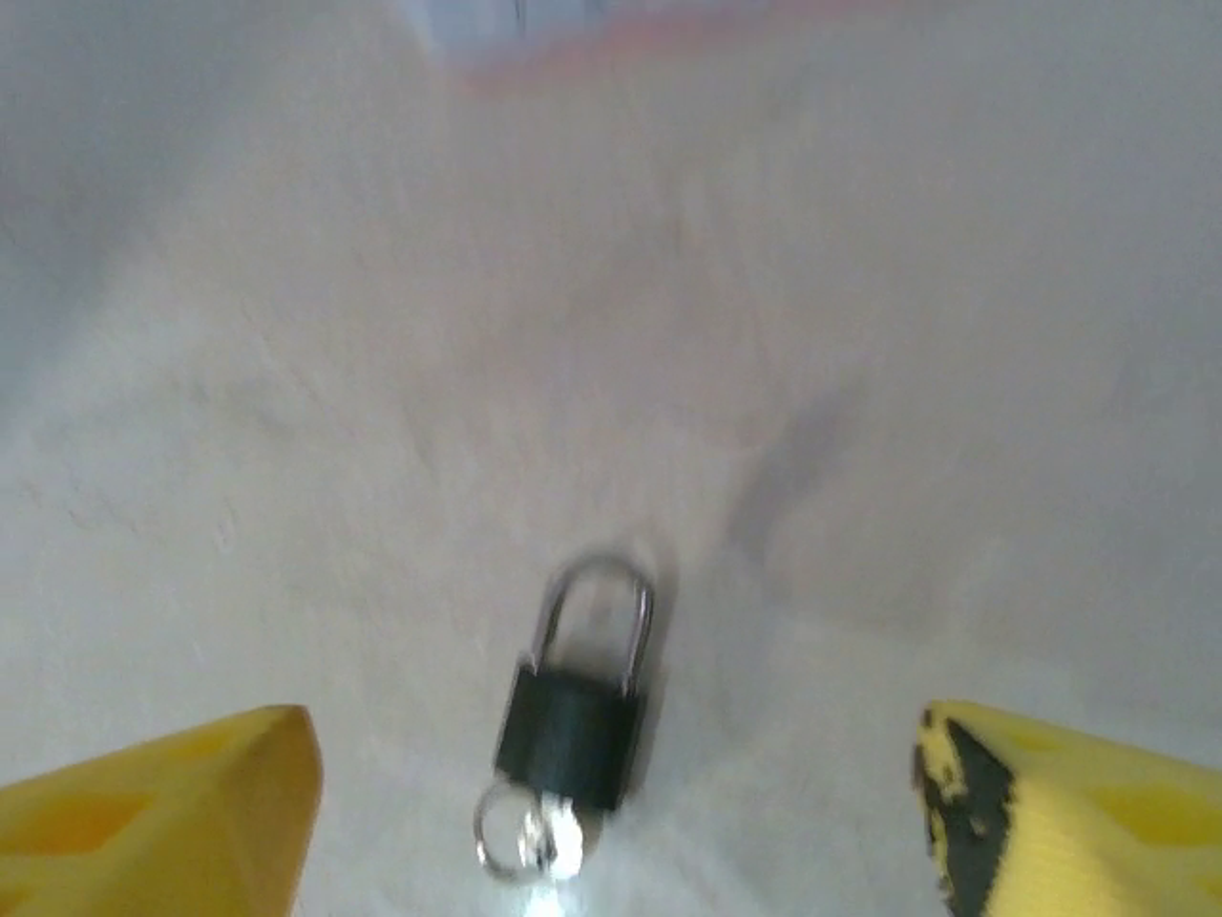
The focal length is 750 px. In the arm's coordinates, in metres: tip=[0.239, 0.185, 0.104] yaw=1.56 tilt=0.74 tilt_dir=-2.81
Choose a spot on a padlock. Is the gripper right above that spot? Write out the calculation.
Padlock: pixel (569, 736)
Going straight down, the gripper lands at: (724, 691)
Error right in the image ≈ -0.034 m
Error up in the image ≈ -0.009 m
Image right, in the arm's axes = (cos(yaw), sin(yaw)) = (cos(1.56), sin(1.56)) = (0.011, 1.000)
Image up, in the arm's axes = (-sin(yaw), cos(yaw)) = (-1.000, 0.011)
Move = error right * image right + error up * image up = -0.034 * (0.011, 1.000) + (-0.009) * (-1.000, 0.011) = (0.009, -0.034) m
Goal = tip + move = (0.239, 0.185) + (0.009, -0.034) = (0.248, 0.151) m
Length of the move = sqrt(0.009^2 + (-0.034)^2) = 0.035 m
Lined up (within 0.02 m)? 0.035 >= 0.02, so no
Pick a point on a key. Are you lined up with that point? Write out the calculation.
Key: pixel (554, 841)
Going straight down, the gripper lands at: (724, 691)
Error right in the image ≈ -0.044 m
Error up in the image ≈ -0.035 m
Image right, in the arm's axes = (cos(yaw), sin(yaw)) = (cos(1.56), sin(1.56)) = (0.011, 1.000)
Image up, in the arm's axes = (-sin(yaw), cos(yaw)) = (-1.000, 0.011)
Move = error right * image right + error up * image up = -0.044 * (0.011, 1.000) + (-0.035) * (-1.000, 0.011) = (0.035, -0.044) m
Goal = tip + move = (0.239, 0.185) + (0.035, -0.044) = (0.274, 0.141) m
Length of the move = sqrt(0.035^2 + (-0.044)^2) = 0.056 m
Lined up (within 0.02 m)? 0.056 >= 0.02, so no
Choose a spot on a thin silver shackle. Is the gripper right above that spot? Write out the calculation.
Thin silver shackle: pixel (596, 616)
Going straight down, the gripper lands at: (724, 691)
Error right in the image ≈ -0.031 m
Error up in the image ≈ 0.018 m
Image right, in the arm's axes = (cos(yaw), sin(yaw)) = (cos(1.56), sin(1.56)) = (0.011, 1.000)
Image up, in the arm's axes = (-sin(yaw), cos(yaw)) = (-1.000, 0.011)
Move = error right * image right + error up * image up = -0.031 * (0.011, 1.000) + 0.018 * (-1.000, 0.011) = (-0.018, -0.031) m
Goal = tip + move = (0.239, 0.185) + (-0.018, -0.031) = (0.221, 0.154) m
Length of the move = sqrt((-0.018)^2 + (-0.031)^2) = 0.036 m
Lined up (within 0.02 m)? 0.036 >= 0.02, so no
